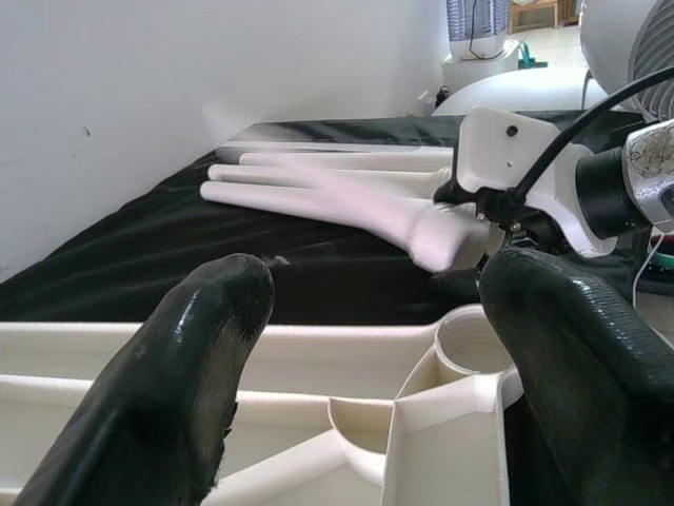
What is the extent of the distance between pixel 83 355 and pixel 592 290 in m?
0.341

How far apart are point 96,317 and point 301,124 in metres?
0.469

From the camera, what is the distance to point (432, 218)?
0.984 ft

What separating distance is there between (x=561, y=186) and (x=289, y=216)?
28.8 centimetres

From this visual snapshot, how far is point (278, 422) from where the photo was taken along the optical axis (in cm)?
23.7

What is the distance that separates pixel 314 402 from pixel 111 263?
1.081 ft

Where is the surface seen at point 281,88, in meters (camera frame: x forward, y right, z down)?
(0.820, -0.112, -0.314)

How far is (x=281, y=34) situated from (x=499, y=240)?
2.278ft

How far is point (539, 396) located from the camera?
0.078 m

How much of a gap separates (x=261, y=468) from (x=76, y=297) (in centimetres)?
30.0

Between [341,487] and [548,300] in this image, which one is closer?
[548,300]

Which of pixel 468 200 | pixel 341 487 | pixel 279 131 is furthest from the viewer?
pixel 279 131

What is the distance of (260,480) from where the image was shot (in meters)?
0.212

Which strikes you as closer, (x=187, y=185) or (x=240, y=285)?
(x=240, y=285)

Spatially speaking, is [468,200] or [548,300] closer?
[548,300]

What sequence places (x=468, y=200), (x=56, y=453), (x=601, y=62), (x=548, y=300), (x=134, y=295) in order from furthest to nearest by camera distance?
(x=601, y=62), (x=134, y=295), (x=468, y=200), (x=548, y=300), (x=56, y=453)

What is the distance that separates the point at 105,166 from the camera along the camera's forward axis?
23.07 inches

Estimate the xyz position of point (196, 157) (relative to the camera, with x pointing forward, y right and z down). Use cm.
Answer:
(70.7, -23.8, -15.5)

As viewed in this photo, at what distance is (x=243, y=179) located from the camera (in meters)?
0.535

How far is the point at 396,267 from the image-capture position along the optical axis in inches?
13.56

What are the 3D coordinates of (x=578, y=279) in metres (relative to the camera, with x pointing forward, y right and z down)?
(0.073, 0.041, 0.005)

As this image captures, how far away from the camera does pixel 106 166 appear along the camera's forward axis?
1.923ft

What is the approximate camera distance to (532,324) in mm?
80
